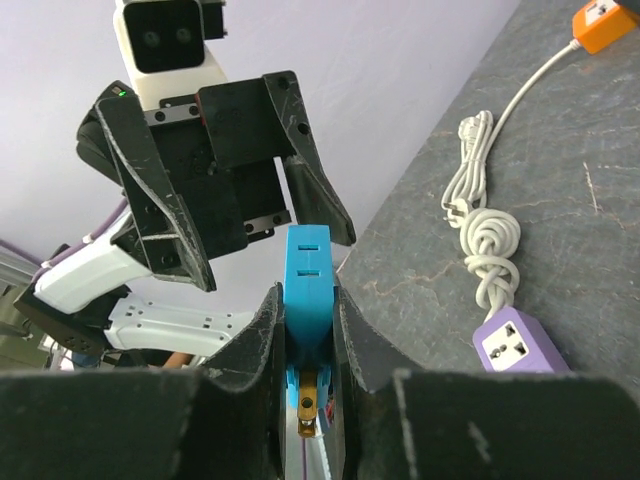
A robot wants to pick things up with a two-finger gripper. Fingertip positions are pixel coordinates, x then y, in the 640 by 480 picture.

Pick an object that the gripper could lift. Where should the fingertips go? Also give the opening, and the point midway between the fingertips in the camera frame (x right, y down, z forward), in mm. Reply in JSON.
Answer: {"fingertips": [[478, 315], [518, 255]], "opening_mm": 69, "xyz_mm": [175, 44, 378]}

